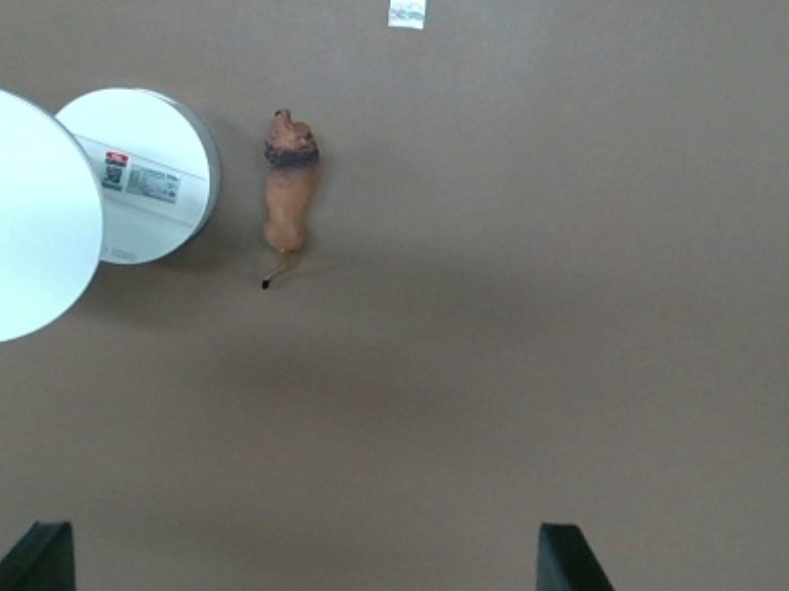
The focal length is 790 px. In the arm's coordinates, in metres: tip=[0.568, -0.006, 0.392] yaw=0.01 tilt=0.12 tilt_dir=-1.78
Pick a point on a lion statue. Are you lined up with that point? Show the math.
Lion statue: pixel (291, 185)
Spot straight below the gripper: (358, 217)
Offset right in the image ≈ -0.041 m
Offset up in the image ≈ 0.030 m
Image right, in the arm's axes = (cos(yaw), sin(yaw)) = (cos(0.01), sin(0.01)) = (1.000, 0.010)
Image up, in the arm's axes = (-sin(yaw), cos(yaw)) = (-0.010, 1.000)
Move = offset right · image right + offset up · image up = -0.041 · (1.000, 0.010) + 0.030 · (-0.010, 1.000) = (-0.041, 0.030) m
Goal = tip + move = (0.568, -0.006) + (-0.041, 0.030) = (0.527, 0.024) m
Length of the move = √((-0.041)² + 0.030²) = 0.051 m
Lined up (within 0.02 m)? 0.051 ≥ 0.02, so no
